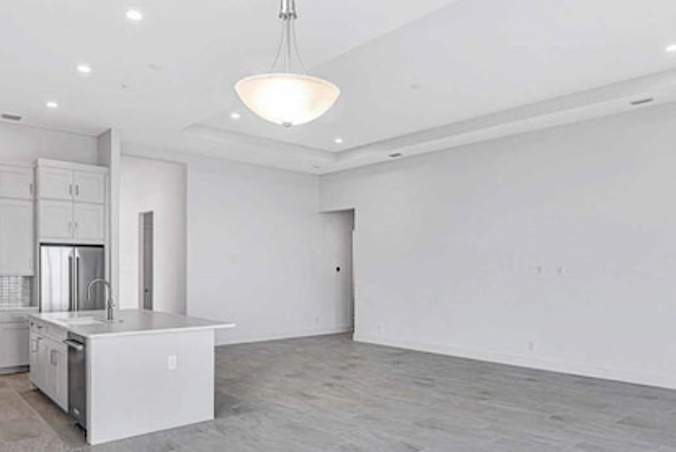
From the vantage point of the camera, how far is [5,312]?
6129 mm

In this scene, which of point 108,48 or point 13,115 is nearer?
point 108,48

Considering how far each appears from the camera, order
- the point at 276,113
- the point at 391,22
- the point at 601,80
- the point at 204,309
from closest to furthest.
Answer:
the point at 276,113, the point at 391,22, the point at 601,80, the point at 204,309

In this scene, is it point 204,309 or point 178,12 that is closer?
point 178,12

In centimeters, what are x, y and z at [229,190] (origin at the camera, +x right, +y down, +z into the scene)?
(-195, -62, 911)

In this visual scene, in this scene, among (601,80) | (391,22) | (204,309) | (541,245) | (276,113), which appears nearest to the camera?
(276,113)

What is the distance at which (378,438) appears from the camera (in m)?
4.03

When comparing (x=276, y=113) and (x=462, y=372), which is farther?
(x=462, y=372)

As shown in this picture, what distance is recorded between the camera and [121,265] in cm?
1024

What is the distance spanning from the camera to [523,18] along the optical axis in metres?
4.29

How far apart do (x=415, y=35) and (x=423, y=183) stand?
14.1ft

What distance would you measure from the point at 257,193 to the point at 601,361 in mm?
6179

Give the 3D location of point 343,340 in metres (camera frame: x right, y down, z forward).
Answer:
(0.10, 2.19, 9.54)

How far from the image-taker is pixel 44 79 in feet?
17.0

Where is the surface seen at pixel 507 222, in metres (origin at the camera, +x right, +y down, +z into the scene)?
(2.44, -0.02, 7.53)

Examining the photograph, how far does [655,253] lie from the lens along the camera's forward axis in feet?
20.0

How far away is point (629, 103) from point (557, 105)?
75cm

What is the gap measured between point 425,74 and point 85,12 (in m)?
3.22

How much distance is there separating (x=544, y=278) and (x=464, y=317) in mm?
1391

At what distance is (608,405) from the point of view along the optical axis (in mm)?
5095

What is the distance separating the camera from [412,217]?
8808 mm

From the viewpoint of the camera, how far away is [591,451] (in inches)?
150

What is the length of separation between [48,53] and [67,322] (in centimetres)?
240
